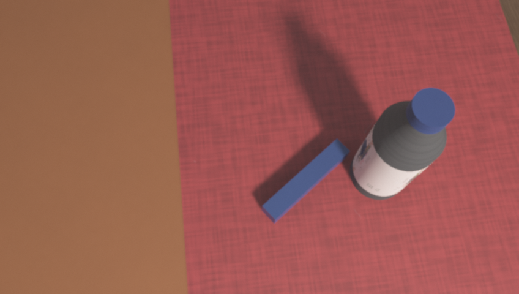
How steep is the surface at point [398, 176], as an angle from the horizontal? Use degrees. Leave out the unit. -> 90
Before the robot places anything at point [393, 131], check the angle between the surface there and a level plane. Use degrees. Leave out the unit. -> 65
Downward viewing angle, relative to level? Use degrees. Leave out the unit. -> 70
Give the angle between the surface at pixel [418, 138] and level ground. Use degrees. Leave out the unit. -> 65
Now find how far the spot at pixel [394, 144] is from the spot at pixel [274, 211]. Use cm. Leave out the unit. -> 13.3
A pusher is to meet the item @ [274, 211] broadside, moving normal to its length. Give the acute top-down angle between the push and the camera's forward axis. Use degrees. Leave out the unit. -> 43
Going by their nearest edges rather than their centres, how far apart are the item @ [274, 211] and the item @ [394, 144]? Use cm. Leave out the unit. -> 0.6
